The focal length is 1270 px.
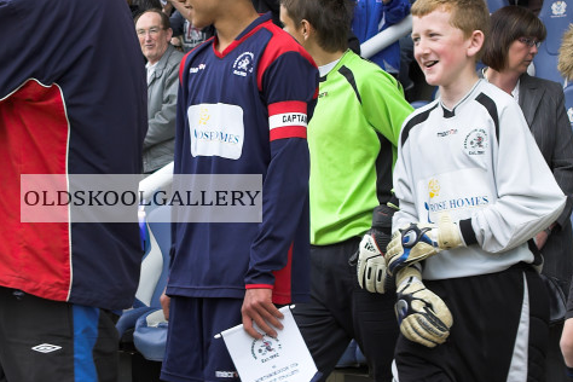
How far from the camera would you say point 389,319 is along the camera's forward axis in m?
4.50

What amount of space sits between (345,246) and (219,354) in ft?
3.27

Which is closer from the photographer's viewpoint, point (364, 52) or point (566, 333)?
point (566, 333)

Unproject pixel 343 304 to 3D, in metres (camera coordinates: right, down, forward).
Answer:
(0.20, 0.39, 4.48)

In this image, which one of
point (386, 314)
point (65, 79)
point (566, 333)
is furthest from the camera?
point (566, 333)

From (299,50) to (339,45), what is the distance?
921 mm

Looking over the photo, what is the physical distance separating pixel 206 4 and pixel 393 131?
1.06m

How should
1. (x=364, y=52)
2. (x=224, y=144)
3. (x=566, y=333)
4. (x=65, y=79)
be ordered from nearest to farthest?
(x=65, y=79), (x=224, y=144), (x=566, y=333), (x=364, y=52)

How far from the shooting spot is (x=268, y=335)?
359cm

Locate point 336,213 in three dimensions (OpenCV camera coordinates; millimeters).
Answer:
(178, 80, 4624)

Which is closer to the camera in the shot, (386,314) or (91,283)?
(91,283)

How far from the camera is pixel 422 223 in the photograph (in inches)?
156

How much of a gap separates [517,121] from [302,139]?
0.73 m

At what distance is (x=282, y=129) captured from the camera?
12.0ft

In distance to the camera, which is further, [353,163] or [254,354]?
[353,163]

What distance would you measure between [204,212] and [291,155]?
0.32m

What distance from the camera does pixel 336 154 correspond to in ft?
15.3

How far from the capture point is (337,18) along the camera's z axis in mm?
4613

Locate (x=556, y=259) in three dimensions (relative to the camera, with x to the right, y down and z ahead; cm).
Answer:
(120, 31, 586)

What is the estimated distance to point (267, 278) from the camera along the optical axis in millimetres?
3572

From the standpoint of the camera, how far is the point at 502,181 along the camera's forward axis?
3939 millimetres

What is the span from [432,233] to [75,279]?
49.8 inches

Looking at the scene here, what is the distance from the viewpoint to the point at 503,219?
3847mm
